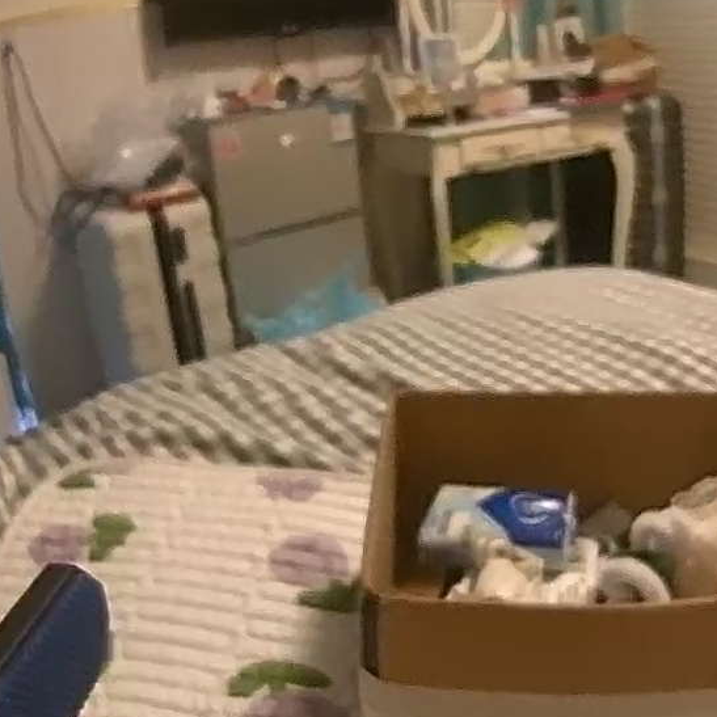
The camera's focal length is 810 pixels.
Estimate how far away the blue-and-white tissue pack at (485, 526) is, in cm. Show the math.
Actual span ≈ 7.8 cm
Endpoints: (421, 525), (577, 529)
Span in pixels = √((577 − 421)² + (529 − 525)²) = 156 px
Depth = focal length × actual span ÷ span in pixels = 810 × 7.8 ÷ 156 = 40.5 cm
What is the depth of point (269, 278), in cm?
201.3
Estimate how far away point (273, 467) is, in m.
0.555
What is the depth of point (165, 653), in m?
0.399
